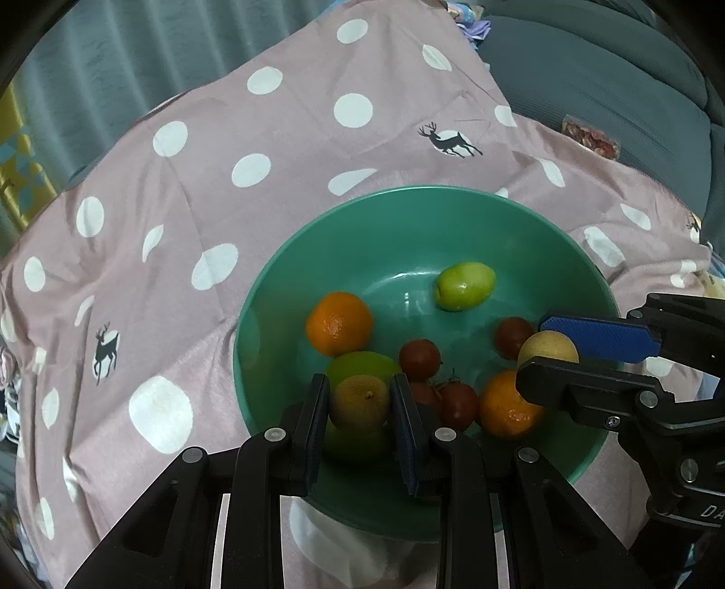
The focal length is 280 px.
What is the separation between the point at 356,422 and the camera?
0.338ft

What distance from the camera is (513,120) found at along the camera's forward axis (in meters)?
0.392

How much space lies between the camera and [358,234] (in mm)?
197

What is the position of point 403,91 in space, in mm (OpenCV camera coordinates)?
(74, -376, 371)

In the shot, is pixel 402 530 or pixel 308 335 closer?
pixel 402 530

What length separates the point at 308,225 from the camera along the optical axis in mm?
178

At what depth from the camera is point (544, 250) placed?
0.153m

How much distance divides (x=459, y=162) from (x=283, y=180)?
26.0cm

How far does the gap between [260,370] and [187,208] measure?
1.209ft

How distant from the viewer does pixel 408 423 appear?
8.6cm

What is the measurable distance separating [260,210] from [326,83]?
0.931 ft

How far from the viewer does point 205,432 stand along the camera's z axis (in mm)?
183

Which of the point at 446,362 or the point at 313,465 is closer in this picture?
the point at 313,465

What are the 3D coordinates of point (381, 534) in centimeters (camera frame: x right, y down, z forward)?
(0.7, 7.8, 7.3)

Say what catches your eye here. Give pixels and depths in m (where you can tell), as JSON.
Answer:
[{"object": "small brownish-yellow fruit", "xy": [360, 405], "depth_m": 0.104}, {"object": "green oval fruit", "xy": [464, 286], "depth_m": 0.186}, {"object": "green lime", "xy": [358, 365], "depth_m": 0.163}, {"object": "green bowl", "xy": [408, 230], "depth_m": 0.203}, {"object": "pink cloth", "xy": [226, 136], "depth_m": 0.372}, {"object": "grey sofa cushion", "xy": [611, 90]}]

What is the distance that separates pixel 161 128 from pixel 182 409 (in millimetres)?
472

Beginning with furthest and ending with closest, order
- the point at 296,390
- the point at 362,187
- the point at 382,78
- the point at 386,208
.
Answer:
the point at 382,78 → the point at 362,187 → the point at 386,208 → the point at 296,390

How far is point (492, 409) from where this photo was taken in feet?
0.444
